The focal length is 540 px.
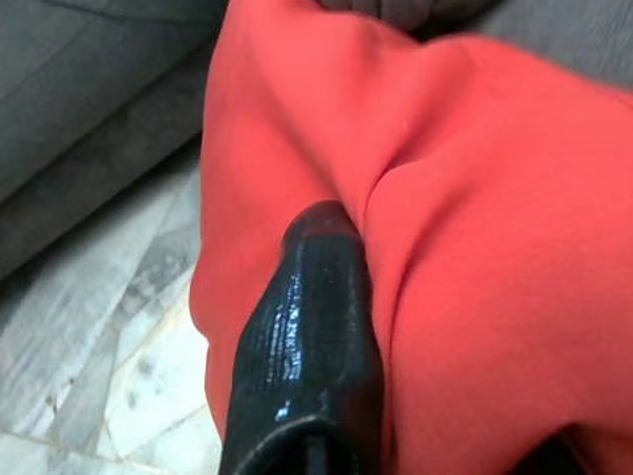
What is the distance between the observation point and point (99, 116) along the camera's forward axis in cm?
86.3

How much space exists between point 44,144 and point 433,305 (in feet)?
3.027

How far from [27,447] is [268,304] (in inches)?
39.19

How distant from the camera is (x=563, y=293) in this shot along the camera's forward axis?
5.6cm

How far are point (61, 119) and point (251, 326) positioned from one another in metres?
0.886

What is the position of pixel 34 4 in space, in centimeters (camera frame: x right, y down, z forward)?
(-38.6, -32.0, 74.2)

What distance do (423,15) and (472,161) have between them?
0.653 feet

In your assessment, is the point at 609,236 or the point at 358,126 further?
the point at 358,126

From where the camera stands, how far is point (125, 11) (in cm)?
75.8

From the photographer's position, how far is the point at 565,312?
55 millimetres

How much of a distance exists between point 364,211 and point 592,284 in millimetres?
30

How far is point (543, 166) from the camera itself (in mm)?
64

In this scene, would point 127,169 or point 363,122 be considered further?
point 127,169

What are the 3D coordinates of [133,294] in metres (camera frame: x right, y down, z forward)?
(-0.318, 0.100, 0.941)

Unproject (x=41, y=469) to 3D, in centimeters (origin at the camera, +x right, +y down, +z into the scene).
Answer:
(-42.4, 35.7, 84.1)

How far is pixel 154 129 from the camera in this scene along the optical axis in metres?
0.926

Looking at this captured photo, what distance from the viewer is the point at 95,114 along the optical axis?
85.8cm

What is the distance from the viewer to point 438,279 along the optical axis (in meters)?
0.061

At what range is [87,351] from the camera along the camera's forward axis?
3.031ft

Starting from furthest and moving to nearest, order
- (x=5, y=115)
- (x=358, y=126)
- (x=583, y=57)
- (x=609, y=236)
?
(x=5, y=115) → (x=583, y=57) → (x=358, y=126) → (x=609, y=236)

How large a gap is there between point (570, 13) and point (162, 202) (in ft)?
3.048

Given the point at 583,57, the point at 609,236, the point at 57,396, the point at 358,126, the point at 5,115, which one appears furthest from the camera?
the point at 57,396

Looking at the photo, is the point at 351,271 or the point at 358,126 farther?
the point at 358,126
